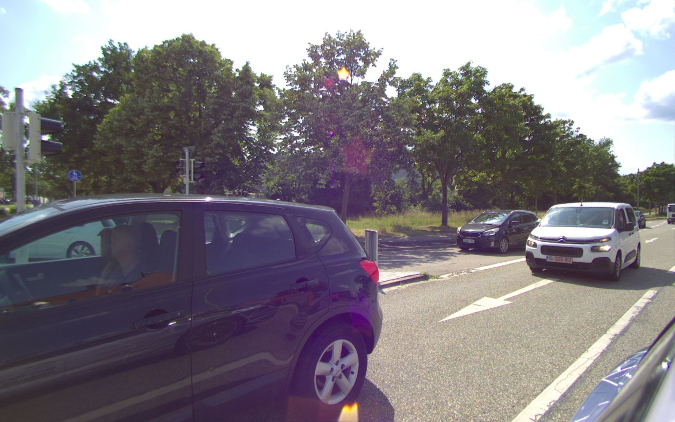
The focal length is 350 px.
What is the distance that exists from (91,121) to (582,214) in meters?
35.5

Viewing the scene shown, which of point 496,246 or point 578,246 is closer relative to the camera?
point 578,246

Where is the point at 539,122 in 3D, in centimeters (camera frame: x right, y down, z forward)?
(1750, -693, 2962)

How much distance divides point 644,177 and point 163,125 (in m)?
99.1

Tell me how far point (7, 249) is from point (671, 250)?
63.5 ft

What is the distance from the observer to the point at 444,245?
597 inches

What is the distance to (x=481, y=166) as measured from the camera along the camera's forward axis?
31269 mm

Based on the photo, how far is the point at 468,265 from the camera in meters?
9.65

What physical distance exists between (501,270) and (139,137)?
20.5 metres

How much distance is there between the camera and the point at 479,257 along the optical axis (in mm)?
11561

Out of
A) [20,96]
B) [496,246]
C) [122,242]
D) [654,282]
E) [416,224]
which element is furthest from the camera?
[416,224]

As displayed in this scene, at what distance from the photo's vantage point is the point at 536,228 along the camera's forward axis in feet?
28.6

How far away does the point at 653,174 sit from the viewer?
7549 cm

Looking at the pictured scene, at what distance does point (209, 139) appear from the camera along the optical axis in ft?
60.8

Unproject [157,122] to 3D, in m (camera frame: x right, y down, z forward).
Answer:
(-9.71, -4.49, 19.33)

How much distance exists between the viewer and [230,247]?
345cm

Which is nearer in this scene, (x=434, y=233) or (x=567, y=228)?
(x=567, y=228)

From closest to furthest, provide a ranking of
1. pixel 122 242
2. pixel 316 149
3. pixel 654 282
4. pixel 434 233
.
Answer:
1. pixel 122 242
2. pixel 654 282
3. pixel 316 149
4. pixel 434 233

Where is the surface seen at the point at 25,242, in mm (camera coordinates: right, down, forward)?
(-1323, 148, 1500)

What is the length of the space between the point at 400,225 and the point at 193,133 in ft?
50.9

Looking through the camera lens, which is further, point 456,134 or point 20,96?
point 456,134

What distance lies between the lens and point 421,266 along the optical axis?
9.39m

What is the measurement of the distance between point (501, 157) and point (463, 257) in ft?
72.0
